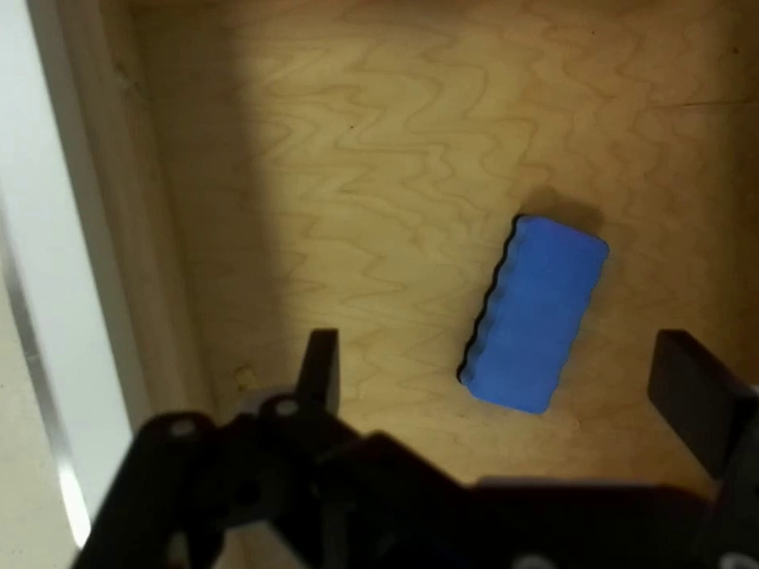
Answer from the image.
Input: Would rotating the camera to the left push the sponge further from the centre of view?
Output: yes
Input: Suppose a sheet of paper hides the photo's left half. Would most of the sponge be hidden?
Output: no
